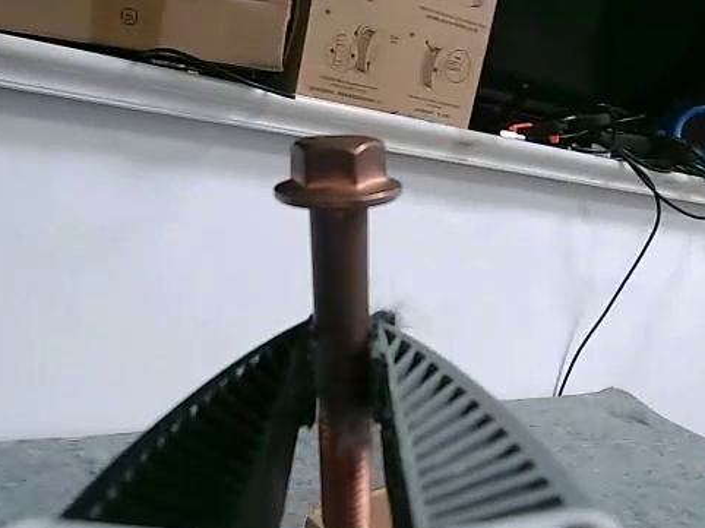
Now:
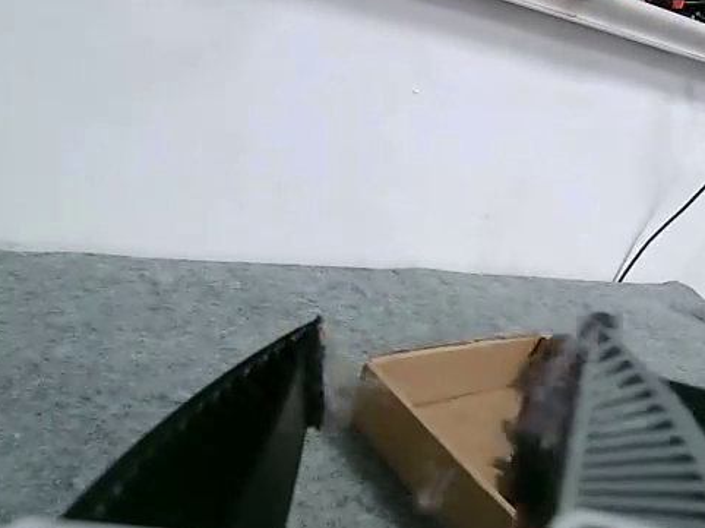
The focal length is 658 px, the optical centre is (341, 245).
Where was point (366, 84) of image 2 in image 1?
[285, 239]
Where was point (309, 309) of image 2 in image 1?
hidden
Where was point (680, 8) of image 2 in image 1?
[557, 142]
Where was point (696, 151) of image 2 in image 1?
[602, 263]
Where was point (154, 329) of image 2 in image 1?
hidden
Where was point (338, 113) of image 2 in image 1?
[262, 269]
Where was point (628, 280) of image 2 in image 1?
[567, 391]
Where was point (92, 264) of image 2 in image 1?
[24, 451]
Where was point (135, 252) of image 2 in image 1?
[69, 432]
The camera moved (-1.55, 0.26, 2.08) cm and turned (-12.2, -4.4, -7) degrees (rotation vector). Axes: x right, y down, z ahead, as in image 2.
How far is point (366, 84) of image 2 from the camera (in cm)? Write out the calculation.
Match in image 1: (285, 239)
Lens distortion: small
Without the rotation = (285, 239) rotated by (12.2, 4.4, 7) degrees = (345, 93)
Parallax in x = 345 − 366 = -21 px
Pixels from centre = 345 − 341 = 4 px
Depth = (focal length × move right − pixels from centre × move ahead) / parallax = (658 × (-1.55) − 4 × 2.08) / (-21) = (-1019.9 − 8.32) / (-21) = -1028.22 / (-21) = 49.0 cm
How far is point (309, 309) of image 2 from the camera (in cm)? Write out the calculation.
Match in image 1: hidden, so can't triangulate
Depth by eye ≈ 47.4 cm
